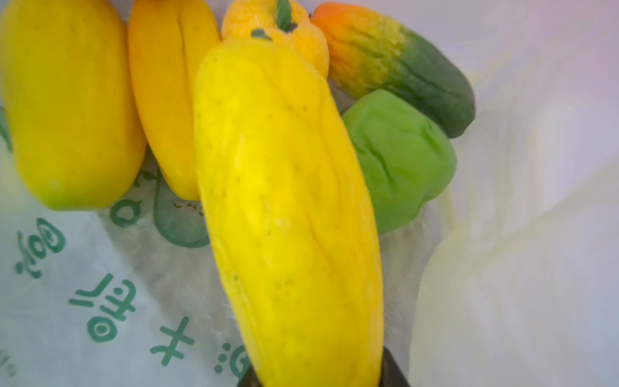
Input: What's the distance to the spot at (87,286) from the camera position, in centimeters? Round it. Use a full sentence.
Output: The spot at (87,286) lies at roughly 15cm from the camera.
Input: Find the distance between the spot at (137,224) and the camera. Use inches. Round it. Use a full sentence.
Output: The range from the camera to the spot at (137,224) is 7in.
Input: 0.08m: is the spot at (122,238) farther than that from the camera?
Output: Yes.
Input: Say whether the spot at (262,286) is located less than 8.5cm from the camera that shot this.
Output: Yes.
